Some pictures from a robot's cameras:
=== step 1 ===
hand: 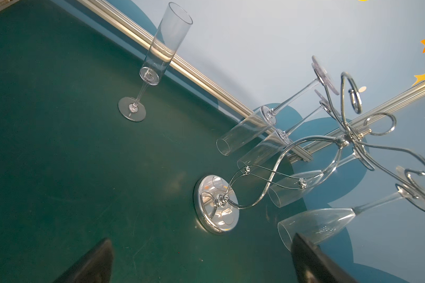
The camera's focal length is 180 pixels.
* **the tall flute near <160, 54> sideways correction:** 7.0 cm to the left
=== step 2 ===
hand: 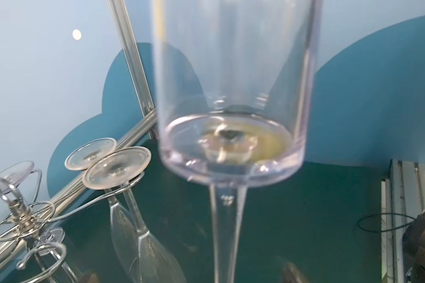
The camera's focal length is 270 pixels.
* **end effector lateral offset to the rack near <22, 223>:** 15.3 cm to the left
